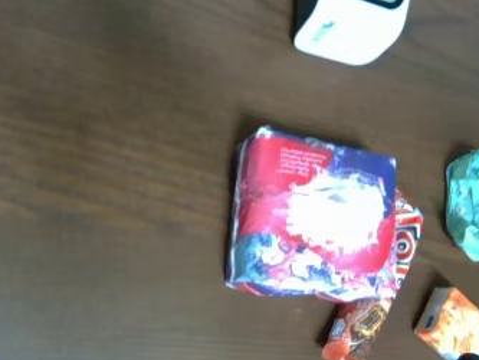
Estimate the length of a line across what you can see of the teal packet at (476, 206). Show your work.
Physical span ≈ 10.8 cm
Edge pixels: (476, 150), (476, 261)
Span in pixels = 261 − 150 = 111 px
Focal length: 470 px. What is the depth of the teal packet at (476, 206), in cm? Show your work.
Distance = focal length × physical span ÷ span in pixels = 470 × 10.8 ÷ 111 = 45.7 cm
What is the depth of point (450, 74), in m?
0.51
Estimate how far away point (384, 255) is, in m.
0.36
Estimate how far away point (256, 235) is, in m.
0.33
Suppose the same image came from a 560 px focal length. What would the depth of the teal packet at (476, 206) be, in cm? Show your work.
Distance = focal length × physical span ÷ span in pixels = 560 × 10.8 ÷ 111 = 54.5 cm
